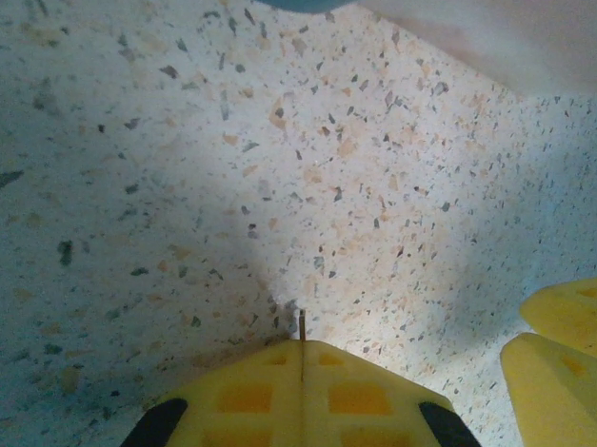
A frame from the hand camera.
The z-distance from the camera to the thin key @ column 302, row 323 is 93 mm.
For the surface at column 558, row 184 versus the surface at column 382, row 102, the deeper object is the surface at column 558, row 184.
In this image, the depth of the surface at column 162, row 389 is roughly 79 mm.
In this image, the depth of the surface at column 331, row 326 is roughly 103 mm.
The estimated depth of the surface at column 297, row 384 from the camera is 68 mm.
